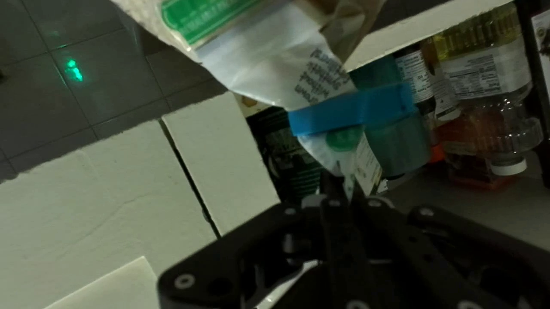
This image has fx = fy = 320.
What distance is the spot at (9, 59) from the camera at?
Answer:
40.7 centimetres
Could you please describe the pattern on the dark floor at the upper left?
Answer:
The floor has a grid of straight lines between its tiles.
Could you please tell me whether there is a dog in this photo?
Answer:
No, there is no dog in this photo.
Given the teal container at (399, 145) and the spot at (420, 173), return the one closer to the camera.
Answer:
The teal container at (399, 145)
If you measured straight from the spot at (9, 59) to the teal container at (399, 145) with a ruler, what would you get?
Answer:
50.3 centimetres
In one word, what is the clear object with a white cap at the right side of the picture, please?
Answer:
Bottle
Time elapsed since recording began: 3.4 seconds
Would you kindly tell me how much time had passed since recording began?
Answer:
3.4 seconds had passed since recording began.
